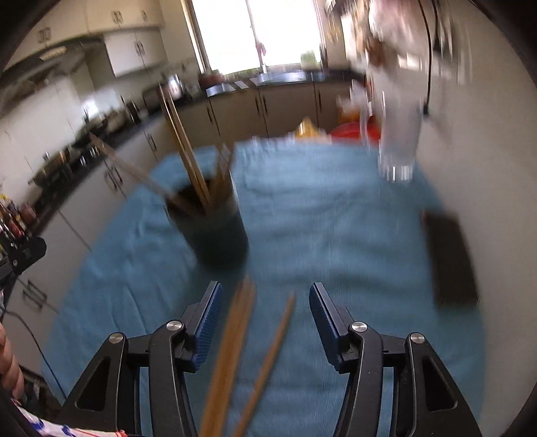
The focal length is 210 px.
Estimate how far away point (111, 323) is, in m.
0.22
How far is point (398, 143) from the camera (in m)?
0.29
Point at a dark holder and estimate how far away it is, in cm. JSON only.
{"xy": [217, 237], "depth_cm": 21.3}
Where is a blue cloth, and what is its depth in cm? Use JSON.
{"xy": [321, 216], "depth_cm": 29.4}
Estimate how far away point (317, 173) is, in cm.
37.0
